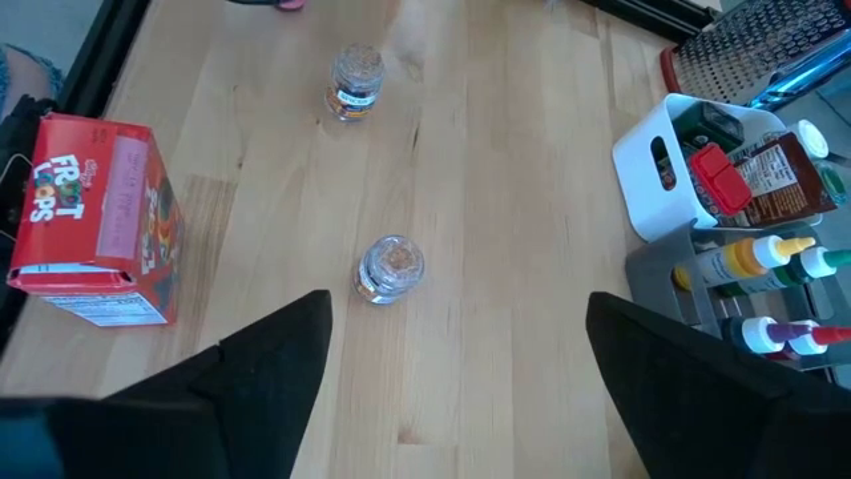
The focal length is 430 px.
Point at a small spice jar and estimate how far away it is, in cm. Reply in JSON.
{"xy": [391, 266], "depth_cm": 28.6}
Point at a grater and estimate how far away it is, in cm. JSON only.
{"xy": [773, 35], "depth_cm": 48.0}
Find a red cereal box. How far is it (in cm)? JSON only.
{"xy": [101, 221], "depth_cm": 17.2}
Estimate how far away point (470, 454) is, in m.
0.319
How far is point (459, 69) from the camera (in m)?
0.447
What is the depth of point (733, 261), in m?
0.399
